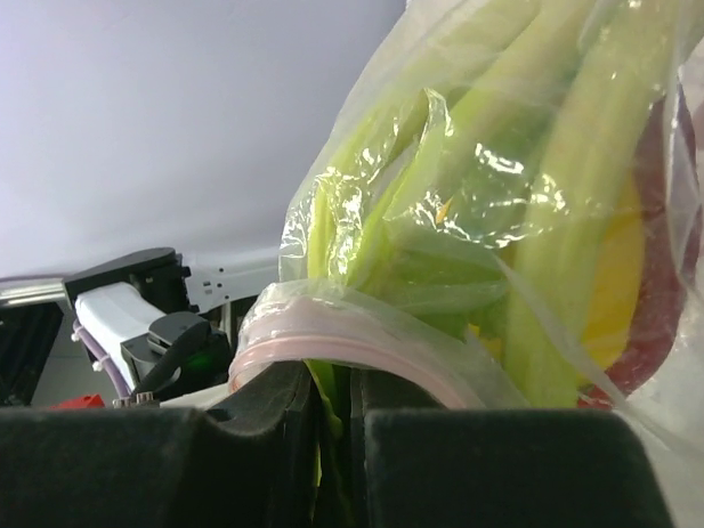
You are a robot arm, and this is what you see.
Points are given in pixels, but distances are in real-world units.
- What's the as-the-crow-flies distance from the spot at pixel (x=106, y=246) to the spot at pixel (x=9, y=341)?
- My estimate is 65.9 inches.
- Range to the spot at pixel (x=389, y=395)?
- It's 3.2 inches away.
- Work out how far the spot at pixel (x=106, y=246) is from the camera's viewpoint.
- Approximately 35.5 inches.
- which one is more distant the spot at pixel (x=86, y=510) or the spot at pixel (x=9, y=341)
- The spot at pixel (x=9, y=341), by depth.
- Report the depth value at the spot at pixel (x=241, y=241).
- I'd estimate 37.0 inches.
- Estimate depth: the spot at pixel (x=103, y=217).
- I'd say 33.5 inches.
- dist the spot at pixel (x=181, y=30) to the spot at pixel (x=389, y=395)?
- Roughly 28.4 inches in a straight line.
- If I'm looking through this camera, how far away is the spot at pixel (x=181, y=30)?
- Maybe 25.6 inches.
